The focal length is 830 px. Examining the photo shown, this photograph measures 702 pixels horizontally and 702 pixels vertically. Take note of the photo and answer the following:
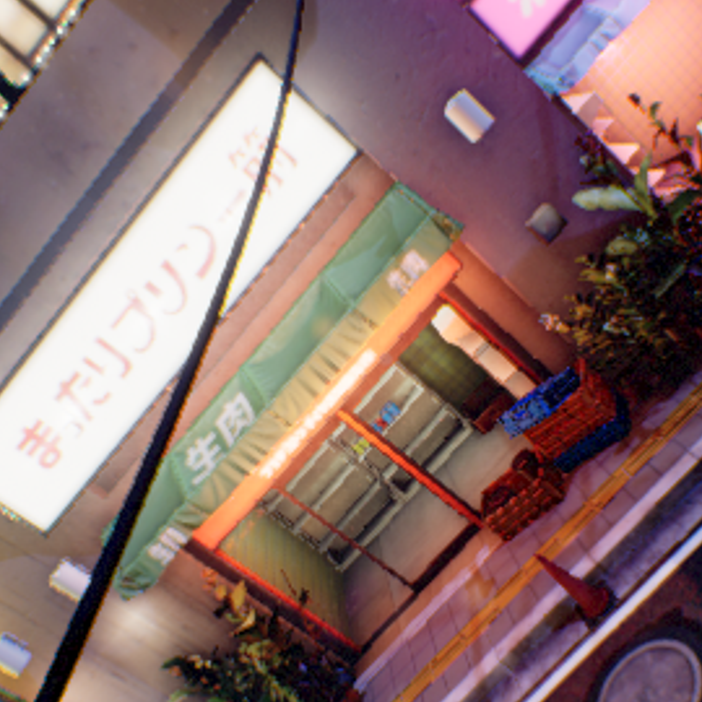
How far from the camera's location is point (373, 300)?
27.0 feet

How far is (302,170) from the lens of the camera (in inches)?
345

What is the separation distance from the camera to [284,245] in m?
8.91

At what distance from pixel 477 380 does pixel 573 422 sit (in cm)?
384

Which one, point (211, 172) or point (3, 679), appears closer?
point (211, 172)

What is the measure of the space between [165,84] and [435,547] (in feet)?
20.8

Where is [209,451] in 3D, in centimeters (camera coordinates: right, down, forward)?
(-150, 111, 894)

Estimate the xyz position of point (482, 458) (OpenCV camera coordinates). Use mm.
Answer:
(1855, 1549, 11454)

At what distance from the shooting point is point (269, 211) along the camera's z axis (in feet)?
29.0

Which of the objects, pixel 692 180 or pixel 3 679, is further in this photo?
pixel 3 679

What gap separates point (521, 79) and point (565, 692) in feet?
19.5

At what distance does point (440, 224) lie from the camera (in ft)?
26.7

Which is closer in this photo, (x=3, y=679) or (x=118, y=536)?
(x=118, y=536)

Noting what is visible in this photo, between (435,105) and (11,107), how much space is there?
4.10m

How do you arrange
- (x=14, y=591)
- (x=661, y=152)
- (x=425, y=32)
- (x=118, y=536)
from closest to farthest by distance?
(x=118, y=536) → (x=425, y=32) → (x=14, y=591) → (x=661, y=152)

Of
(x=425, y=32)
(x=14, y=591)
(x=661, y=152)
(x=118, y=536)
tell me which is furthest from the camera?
(x=661, y=152)

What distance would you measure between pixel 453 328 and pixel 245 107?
10.8 ft

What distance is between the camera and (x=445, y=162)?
8723mm

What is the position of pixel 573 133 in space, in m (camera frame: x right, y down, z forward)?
(2.31, -2.18, 8.75)

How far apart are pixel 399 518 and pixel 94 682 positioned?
190 inches

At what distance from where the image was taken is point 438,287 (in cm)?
923

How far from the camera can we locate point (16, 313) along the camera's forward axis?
28.8 ft

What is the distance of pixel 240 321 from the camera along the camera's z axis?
9.48m
